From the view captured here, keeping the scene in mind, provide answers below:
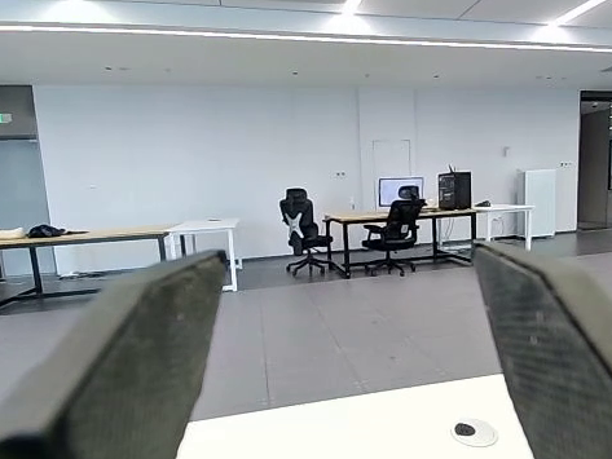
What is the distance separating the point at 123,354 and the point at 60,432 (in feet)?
0.043

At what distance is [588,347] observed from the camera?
0.053 m

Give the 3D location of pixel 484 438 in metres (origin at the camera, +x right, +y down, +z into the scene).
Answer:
(0.206, 0.243, 0.435)

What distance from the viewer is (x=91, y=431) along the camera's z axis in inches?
2.12

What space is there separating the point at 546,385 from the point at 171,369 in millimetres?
66

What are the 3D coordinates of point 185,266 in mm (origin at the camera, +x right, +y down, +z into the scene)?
(-25, 8, 82)

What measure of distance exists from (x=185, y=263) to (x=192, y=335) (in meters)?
0.015

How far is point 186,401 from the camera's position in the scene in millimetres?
79

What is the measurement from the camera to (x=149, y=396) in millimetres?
67

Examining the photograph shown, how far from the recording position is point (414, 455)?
0.421m

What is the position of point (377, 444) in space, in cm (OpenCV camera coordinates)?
(8.3, 25.1, 44.6)

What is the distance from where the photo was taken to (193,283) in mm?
83

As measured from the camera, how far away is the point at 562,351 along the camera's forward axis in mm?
59

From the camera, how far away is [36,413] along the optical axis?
0.160 feet

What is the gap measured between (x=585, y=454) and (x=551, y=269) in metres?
0.029

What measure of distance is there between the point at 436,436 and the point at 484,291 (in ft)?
1.454

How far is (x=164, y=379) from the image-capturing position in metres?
0.071
